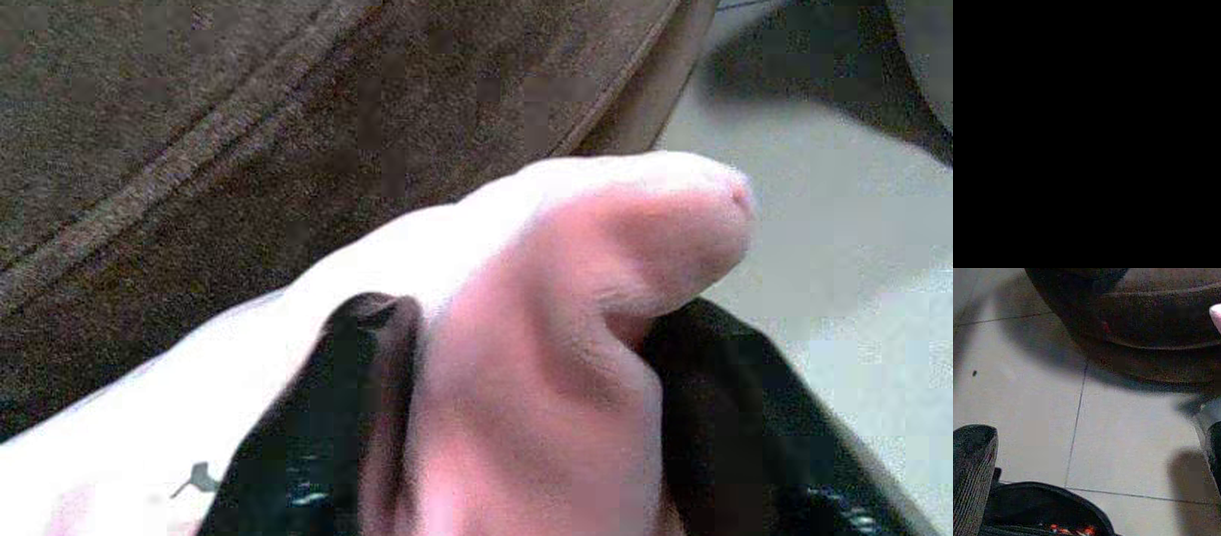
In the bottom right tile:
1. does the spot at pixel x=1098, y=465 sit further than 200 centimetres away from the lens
no
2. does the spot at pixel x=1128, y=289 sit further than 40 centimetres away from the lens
yes
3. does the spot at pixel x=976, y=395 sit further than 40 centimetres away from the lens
yes
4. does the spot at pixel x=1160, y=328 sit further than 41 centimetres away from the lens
yes
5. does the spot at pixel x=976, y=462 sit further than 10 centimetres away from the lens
no
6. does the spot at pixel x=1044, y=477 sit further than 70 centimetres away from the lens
yes
